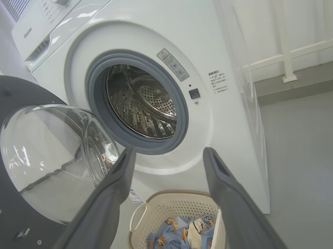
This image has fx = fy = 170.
What's the camera depth reading for the surface at [195, 224], in cm? Answer in JSON. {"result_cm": 46.9}
So how far away from us is the low kerb located at [323, 79] in this picture, in cm? Answer in JSON. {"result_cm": 88.7}
If you stretched a string from the machine located at [219, 114] straight to the low kerb located at [323, 79], how long would it be, in cm? Answer in JSON. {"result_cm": 91.2}
What is the depth value of the machine located at [219, 114], in cm? Answer in JSON. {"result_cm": 36.9}
Report the depth value at the surface at [51, 31]. In cm, please. Answer in JSON. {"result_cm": 42.1}
At what distance from the camera does the surface at [155, 209] appear, in cm? Answer in JSON. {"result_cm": 61.1}
